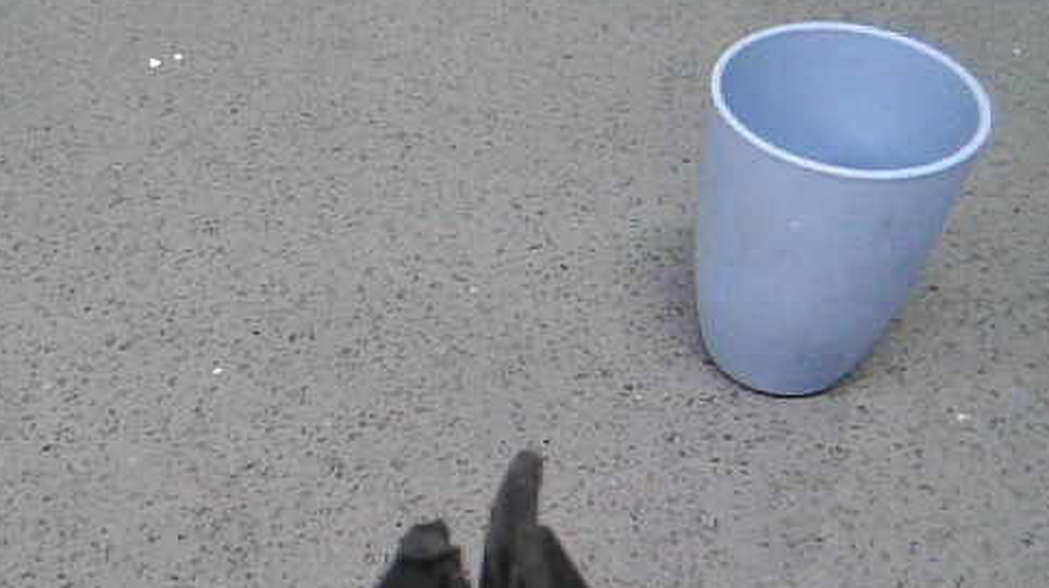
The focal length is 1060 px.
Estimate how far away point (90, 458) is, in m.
0.352
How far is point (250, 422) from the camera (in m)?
0.362
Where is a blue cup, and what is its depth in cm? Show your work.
Location: (845, 129)
Endpoints: (719, 364), (886, 30)
Size in the image = √((886 - 719)² + (364 - 30)²) = 373 px
Real size ≈ 11.8 cm
Depth = focal length × real size / size in the image = 1060 × 11.8 / 373 = 33.5 cm
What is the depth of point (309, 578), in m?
0.320
